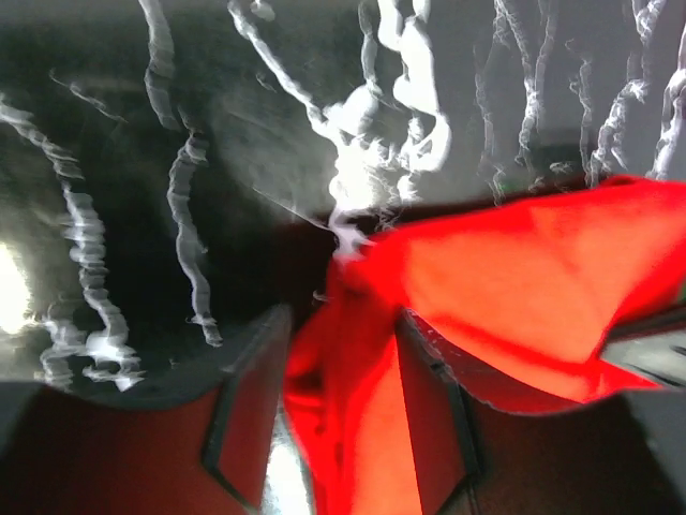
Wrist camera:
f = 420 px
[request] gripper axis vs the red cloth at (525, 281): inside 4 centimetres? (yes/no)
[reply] No
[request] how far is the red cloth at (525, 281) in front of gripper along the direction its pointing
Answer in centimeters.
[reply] Roughly 4 centimetres.
